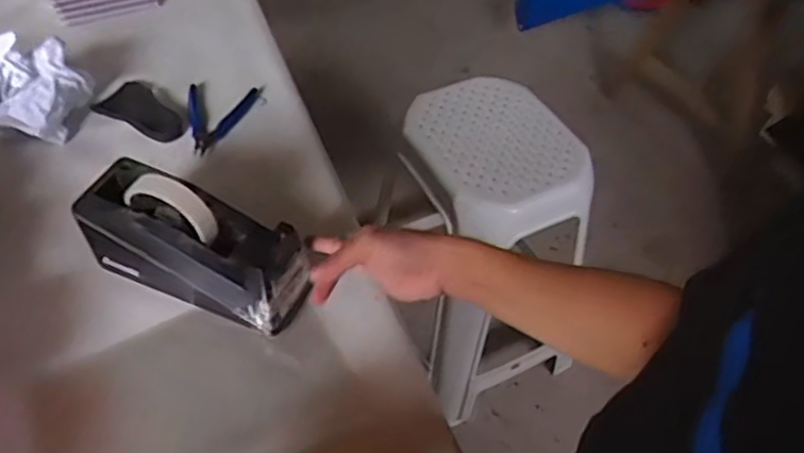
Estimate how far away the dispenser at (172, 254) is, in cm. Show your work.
Endpoints: (78, 198), (307, 294)
Physical size ≈ 22.9 cm
Size in the image = √((307 − 78)² + (294 − 198)²) = 248 px
Focal length ≈ 670 px
Depth = focal length × physical size / size in the image = 670 × 22.9 / 248 = 61.9 cm
